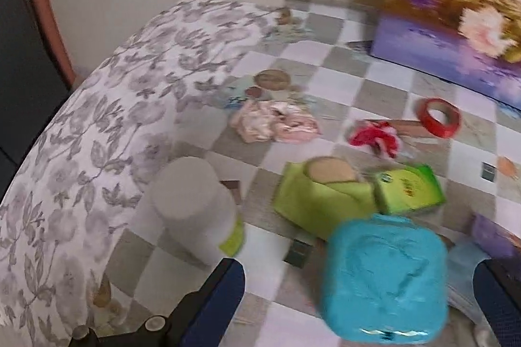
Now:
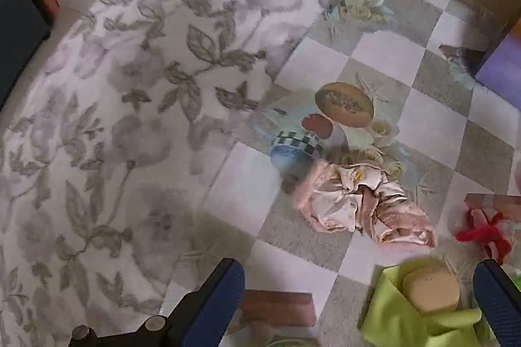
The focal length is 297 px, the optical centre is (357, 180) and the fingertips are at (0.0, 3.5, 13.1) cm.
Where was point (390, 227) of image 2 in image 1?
[288, 125]
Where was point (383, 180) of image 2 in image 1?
[287, 105]
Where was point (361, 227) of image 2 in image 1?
[273, 133]
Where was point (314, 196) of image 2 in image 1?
[243, 116]
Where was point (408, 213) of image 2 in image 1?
[300, 116]
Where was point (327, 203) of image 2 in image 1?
[250, 119]
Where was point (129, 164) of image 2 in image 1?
[137, 125]
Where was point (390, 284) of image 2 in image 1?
[294, 168]
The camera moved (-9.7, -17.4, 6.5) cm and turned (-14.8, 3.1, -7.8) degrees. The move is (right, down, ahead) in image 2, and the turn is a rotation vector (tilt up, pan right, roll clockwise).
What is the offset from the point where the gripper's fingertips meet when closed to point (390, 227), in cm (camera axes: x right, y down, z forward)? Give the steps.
Match in image 1: (288, 125)
Lens distortion: small
Without the rotation = (288, 125) rotated by (14.8, -3.1, 7.8) degrees = (278, 27)
Disparity in y = 27 − 227 = -200 px
Pixels from centre = 27 − 180 = -153 px
Depth = (focal length × move down − pixels from centre × move ahead) / disparity = (297 × (-17.4) − (-153) × 6.5) / (-200) = (-5167.8 − (-994.5)) / (-200) = -4173.3 / (-200) = 20.9 cm
Right of the camera = (x − centre x) × depth / focal length = (390 − 357) × 20.9 / 297 = 2.3 cm
Down from the camera = (y − centre y) × depth / focal length = (227 − 180) × 20.9 / 297 = 3.3 cm
From the fingertips = (right, down, depth) − fingertips = (2.3, 3.3, 20.9) − (0.0, 3.5, 13.1) = (2.3, -0.2, 7.8) cm
Between the fingers? no
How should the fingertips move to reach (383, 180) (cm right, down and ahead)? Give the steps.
Match in image 1: (287, 105)
Lens distortion: small
Without the rotation = (287, 105) rotated by (14.8, -3.1, 7.8) degrees = (279, 2)
Disparity in y = 2 − 180 = -178 px
Pixels from centre = 2 − 180 = -178 px
Depth = (focal length × move down − pixels from centre × move ahead) / disparity = (297 × (-17.4) − (-178) × 6.5) / (-178) = (-5167.8 − (-1157)) / (-178) = -4010.8 / (-178) = 22.5 cm
Right of the camera = (x − centre x) × depth / focal length = (383 − 357) × 22.5 / 297 = 2.0 cm
Down from the camera = (y − centre y) × depth / focal length = (180 − 180) × 22.5 / 297 = 0.0 cm
From the fingertips = (right, down, depth) − fingertips = (2.0, 0.0, 22.5) − (0.0, 3.5, 13.1) = (2.0, -3.5, 9.4) cm
Between the fingers? no
